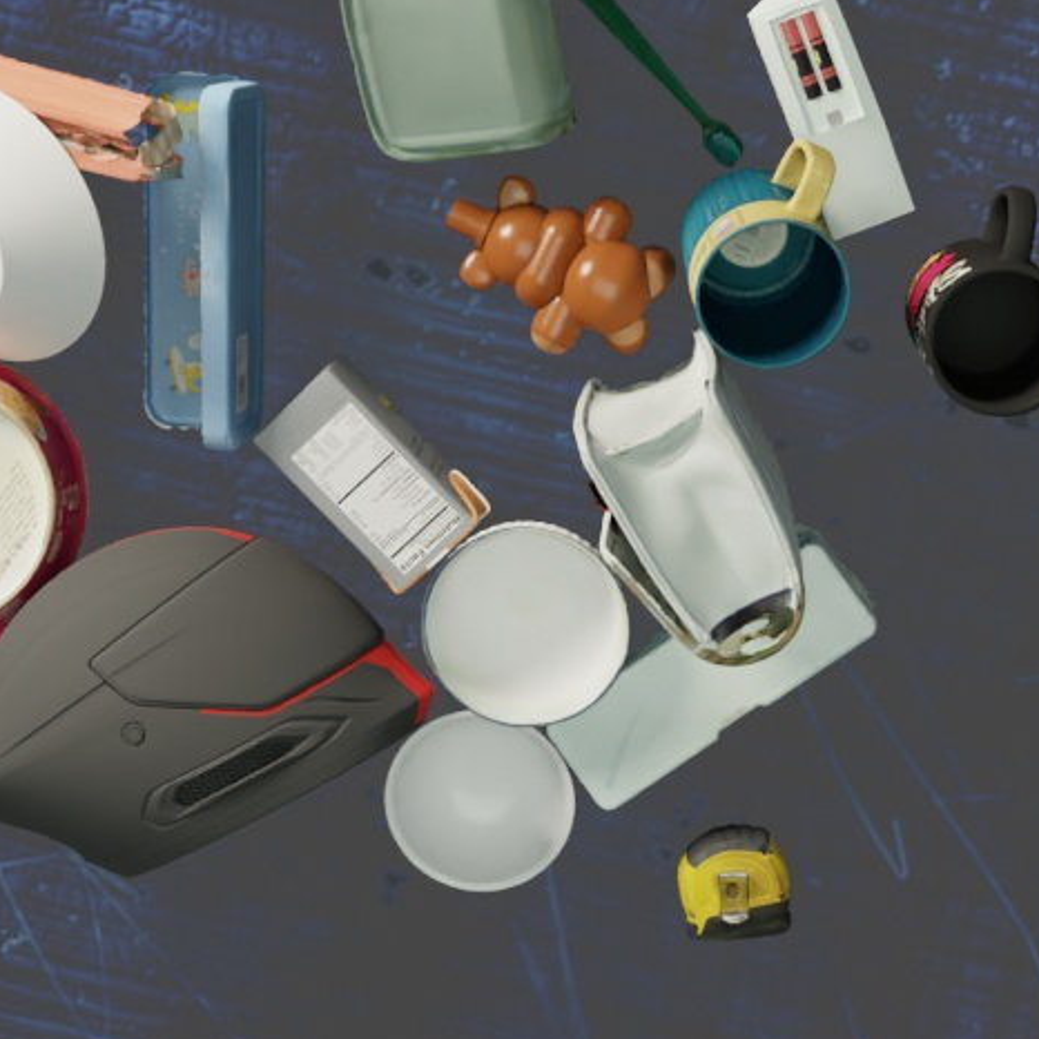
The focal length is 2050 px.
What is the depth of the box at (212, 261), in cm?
115.3
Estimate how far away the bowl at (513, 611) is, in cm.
117.7
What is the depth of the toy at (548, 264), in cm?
115.5
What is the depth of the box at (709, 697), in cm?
118.5
